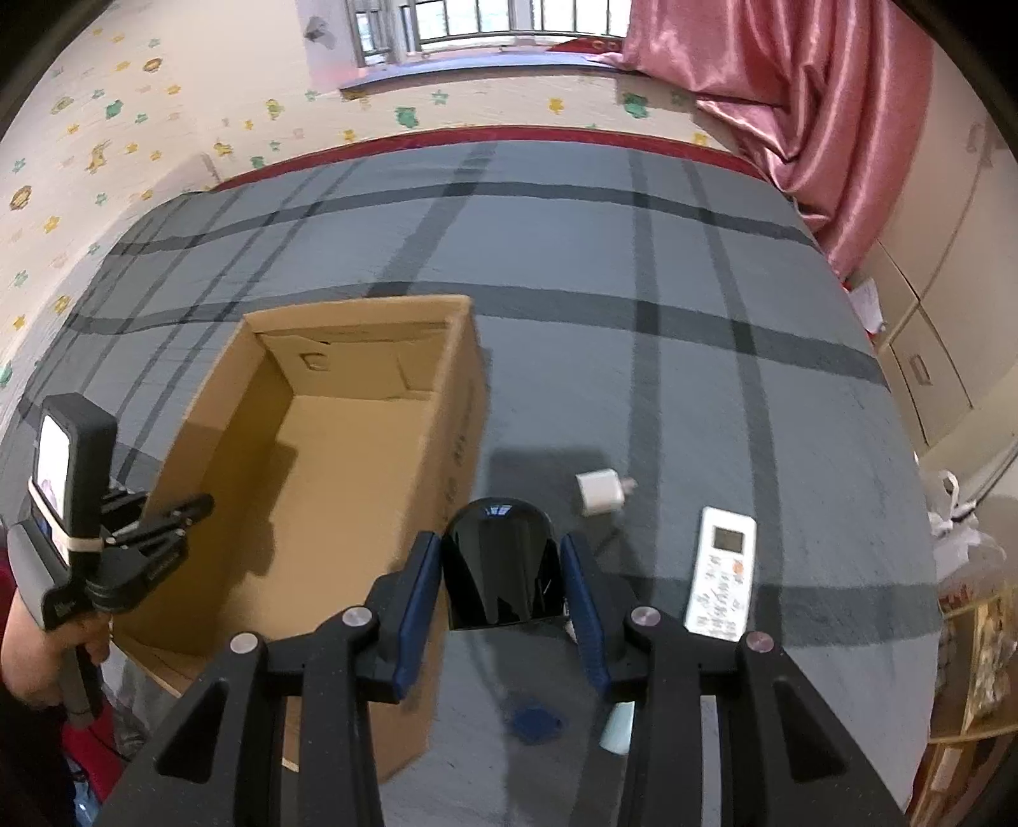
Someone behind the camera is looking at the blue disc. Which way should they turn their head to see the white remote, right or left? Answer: Right.
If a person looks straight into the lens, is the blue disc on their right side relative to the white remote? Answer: Yes.
